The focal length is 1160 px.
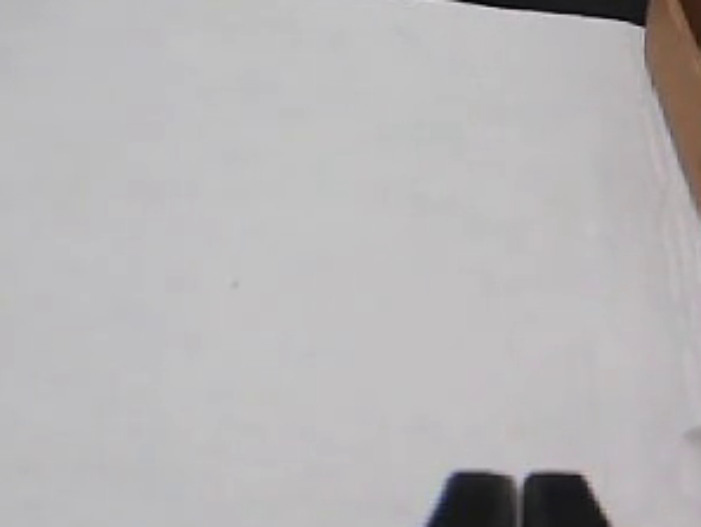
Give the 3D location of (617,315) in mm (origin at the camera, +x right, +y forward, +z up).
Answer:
(85, 365, -17)

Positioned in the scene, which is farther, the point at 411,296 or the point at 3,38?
the point at 3,38

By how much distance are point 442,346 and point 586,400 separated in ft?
0.153

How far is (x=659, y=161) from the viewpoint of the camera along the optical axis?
1.442ft

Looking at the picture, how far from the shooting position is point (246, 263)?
1.239ft

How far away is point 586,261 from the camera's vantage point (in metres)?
0.386

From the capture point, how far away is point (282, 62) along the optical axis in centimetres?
48.2

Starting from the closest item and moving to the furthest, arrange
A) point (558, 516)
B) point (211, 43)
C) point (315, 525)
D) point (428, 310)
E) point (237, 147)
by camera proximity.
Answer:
1. point (558, 516)
2. point (315, 525)
3. point (428, 310)
4. point (237, 147)
5. point (211, 43)

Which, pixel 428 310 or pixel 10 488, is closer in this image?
pixel 10 488

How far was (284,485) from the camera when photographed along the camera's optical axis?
1.005ft

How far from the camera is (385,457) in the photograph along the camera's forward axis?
315mm

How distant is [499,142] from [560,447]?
157mm

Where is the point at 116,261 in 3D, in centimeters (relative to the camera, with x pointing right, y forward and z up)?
(-7.2, 37.6, 0.1)

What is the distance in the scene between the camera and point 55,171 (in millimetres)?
412

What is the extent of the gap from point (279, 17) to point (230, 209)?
0.468ft

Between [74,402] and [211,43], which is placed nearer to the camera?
[74,402]

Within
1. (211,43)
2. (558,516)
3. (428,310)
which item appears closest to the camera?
(558,516)

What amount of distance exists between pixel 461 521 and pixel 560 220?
0.312 m

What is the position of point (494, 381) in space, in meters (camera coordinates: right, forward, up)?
(0.042, 0.339, -0.035)

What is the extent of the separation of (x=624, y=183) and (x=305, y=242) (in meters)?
0.125

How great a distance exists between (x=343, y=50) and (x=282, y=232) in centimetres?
13.0

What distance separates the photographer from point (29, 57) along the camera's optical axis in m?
0.470

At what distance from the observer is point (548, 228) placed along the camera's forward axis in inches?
15.78
